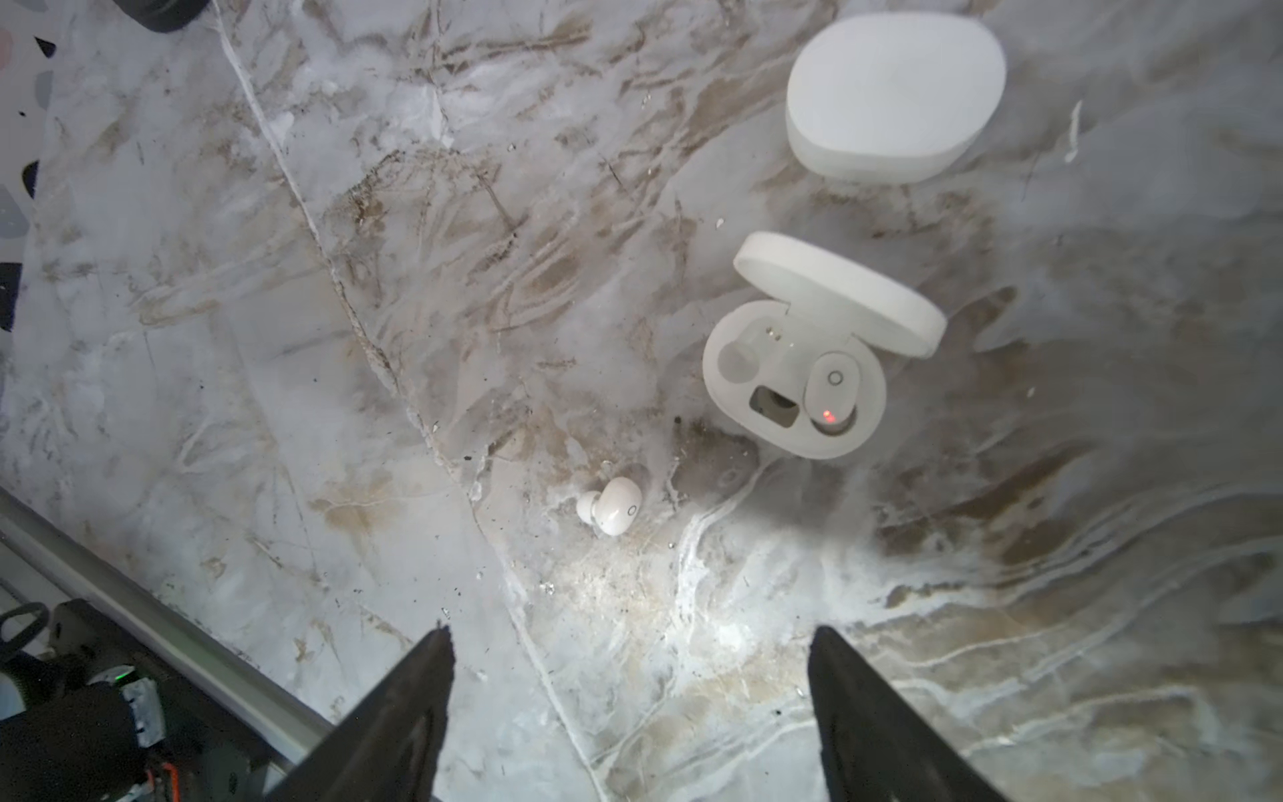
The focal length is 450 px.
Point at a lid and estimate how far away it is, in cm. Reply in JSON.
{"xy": [844, 296], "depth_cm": 11.4}
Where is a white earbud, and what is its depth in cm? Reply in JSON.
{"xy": [608, 508], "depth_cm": 17.3}
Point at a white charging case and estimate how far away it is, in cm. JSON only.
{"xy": [897, 81], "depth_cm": 13.4}
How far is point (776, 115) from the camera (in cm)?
17.0
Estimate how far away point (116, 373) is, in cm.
29.9
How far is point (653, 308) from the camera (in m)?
0.183
